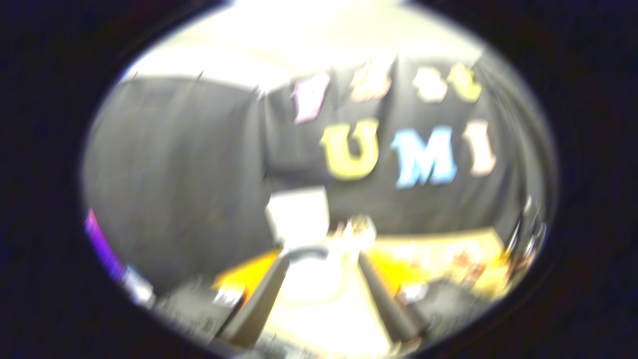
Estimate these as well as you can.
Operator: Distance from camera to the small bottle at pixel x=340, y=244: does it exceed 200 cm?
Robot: no
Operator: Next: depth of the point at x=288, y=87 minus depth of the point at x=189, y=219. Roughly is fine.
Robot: 48 cm
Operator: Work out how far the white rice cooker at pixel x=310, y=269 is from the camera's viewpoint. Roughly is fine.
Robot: 48 cm
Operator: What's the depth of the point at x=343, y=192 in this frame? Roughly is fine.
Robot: 103 cm
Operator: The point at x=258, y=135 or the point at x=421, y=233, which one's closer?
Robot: the point at x=421, y=233
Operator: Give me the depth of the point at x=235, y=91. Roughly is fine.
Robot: 100 cm
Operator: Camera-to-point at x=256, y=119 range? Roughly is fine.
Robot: 122 cm
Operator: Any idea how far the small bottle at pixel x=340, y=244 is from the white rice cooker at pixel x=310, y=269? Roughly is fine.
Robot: 27 cm
